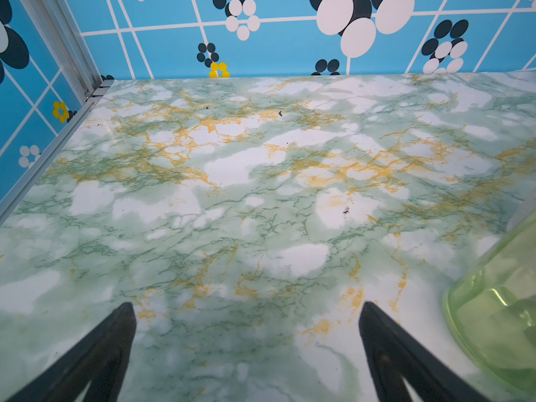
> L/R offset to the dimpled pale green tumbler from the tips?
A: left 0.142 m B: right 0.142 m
B
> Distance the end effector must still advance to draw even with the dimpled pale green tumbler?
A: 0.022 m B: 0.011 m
A
